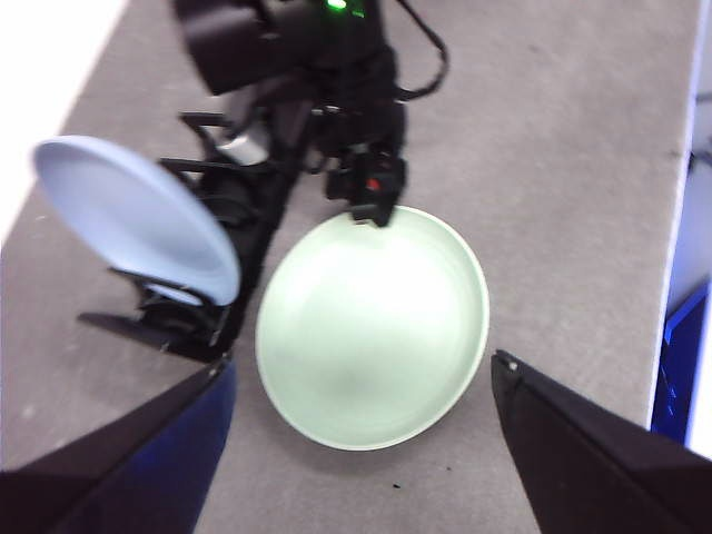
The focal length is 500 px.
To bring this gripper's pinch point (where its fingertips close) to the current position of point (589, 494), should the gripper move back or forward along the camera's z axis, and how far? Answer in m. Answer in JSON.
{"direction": "back", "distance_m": 0.045}

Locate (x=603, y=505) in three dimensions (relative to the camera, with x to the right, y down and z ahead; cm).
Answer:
(4.0, 3.9, 8.4)

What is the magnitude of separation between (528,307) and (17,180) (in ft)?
2.28

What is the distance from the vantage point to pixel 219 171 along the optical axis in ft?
1.55

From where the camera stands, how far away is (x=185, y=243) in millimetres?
464

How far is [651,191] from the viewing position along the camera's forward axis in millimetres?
373

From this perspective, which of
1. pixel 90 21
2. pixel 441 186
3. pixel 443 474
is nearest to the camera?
pixel 443 474

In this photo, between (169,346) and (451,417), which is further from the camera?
(169,346)

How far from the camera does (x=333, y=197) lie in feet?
1.44

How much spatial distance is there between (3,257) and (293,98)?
21.86 inches

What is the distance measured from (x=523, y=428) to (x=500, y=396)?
14 mm

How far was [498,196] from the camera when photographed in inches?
16.51

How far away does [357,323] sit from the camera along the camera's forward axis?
43.1cm

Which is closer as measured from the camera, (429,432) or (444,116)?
(429,432)

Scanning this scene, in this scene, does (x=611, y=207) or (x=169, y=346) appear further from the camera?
(x=169, y=346)

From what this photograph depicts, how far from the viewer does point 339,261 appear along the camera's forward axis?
0.45 m

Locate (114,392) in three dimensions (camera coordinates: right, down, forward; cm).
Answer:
(-25.7, 12.8, 52.0)

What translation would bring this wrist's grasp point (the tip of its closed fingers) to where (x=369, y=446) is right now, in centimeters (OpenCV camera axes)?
(0.4, 10.8, 24.9)

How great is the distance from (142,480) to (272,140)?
17.39 inches

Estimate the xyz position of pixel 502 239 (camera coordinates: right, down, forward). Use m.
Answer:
(0.111, -0.023, 0.406)

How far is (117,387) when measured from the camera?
0.52m

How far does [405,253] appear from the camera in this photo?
1.404ft

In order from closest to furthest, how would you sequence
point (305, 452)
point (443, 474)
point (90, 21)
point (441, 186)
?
point (443, 474) < point (305, 452) < point (441, 186) < point (90, 21)

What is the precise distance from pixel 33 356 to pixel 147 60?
410 millimetres

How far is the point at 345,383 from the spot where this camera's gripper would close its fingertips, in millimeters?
296

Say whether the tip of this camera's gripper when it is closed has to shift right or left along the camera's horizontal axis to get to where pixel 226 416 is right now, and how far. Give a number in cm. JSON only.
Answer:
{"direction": "left", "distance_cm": 3.3}

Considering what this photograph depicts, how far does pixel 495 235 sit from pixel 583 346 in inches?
4.27
